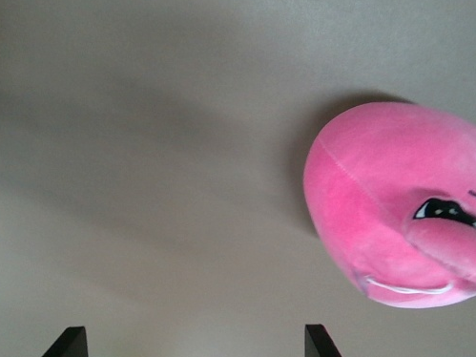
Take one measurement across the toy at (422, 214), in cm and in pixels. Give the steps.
True size ≈ 15.1 cm
Edges: (401, 306), (446, 114)
Apparent size = √((446 - 401)² + (306 - 114)²) = 197 px
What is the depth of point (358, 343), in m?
0.47
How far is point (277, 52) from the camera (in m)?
0.33
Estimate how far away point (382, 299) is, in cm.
28.6
